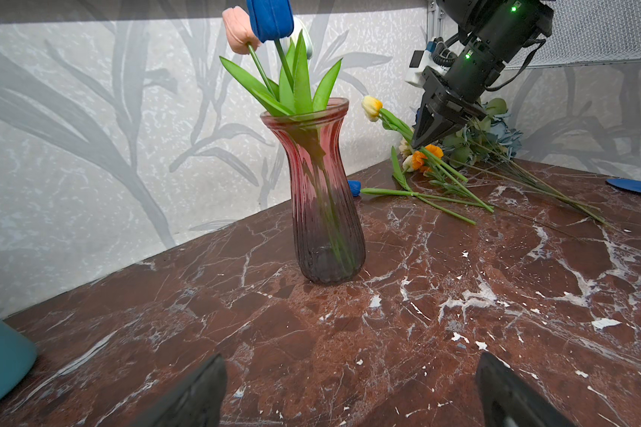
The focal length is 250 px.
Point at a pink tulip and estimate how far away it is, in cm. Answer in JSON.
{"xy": [240, 35], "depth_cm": 26.0}
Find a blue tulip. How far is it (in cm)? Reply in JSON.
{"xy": [275, 14], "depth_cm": 19.2}
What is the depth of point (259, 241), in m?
0.48
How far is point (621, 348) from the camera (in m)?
0.24
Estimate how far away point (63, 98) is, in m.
0.39
